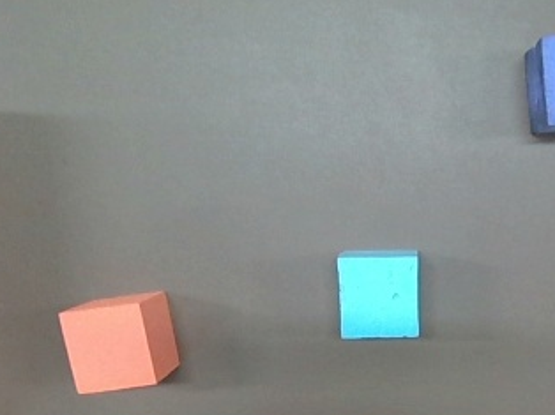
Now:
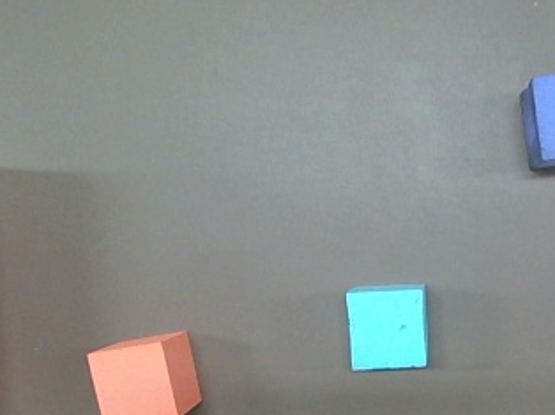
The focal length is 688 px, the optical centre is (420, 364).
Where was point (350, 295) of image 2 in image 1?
[341, 260]
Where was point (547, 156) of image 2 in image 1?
[553, 121]
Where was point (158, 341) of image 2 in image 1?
[134, 302]
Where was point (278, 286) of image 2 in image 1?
[263, 247]
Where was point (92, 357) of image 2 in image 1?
[64, 317]
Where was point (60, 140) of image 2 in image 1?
[28, 79]
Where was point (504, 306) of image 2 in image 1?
[499, 276]
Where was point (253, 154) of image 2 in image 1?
[240, 104]
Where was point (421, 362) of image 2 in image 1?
[413, 333]
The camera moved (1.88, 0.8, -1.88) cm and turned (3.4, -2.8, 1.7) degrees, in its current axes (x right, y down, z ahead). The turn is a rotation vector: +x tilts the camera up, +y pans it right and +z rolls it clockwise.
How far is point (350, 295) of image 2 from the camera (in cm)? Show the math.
Match in image 1: (341, 260)
Lens distortion: small
Corrected for the turn = (341, 260) rotated by (-3.4, 2.8, -1.7) degrees = (373, 304)
Parallax in x = 373 - 350 = 23 px
Pixels from centre = 373 - 420 = -47 px
Depth = (focal length × move right - pixels from centre × move ahead) / parallax = (688 × 1.88 - (-47) × (-1.88)) / 23 = (1293.44 - 88.36) / 23 = 1205.08 / 23 = 52.4 cm
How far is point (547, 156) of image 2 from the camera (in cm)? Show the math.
Match in image 1: (553, 121)
Lens distortion: small
Corrected for the turn = (553, 121) rotated by (-3.4, 2.8, -1.7) degrees = (579, 160)
Parallax in x = 579 - 547 = 32 px
Pixels from centre = 579 - 420 = 159 px
Depth = (focal length × move right - pixels from centre × move ahead) / parallax = (688 × 1.88 - 159 × (-1.88)) / 32 = (1293.44 - (-298.92)) / 32 = 1592.36 / 32 = 49.8 cm
